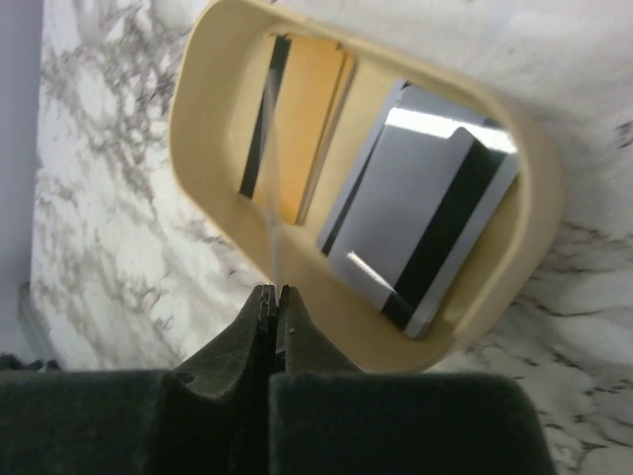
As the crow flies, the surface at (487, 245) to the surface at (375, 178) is 5.4 cm.
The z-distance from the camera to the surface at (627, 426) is 13.5 cm.
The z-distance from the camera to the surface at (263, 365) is 8.3 cm.
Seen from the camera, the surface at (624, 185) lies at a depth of 13.3 cm.
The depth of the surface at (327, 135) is 20.0 cm.
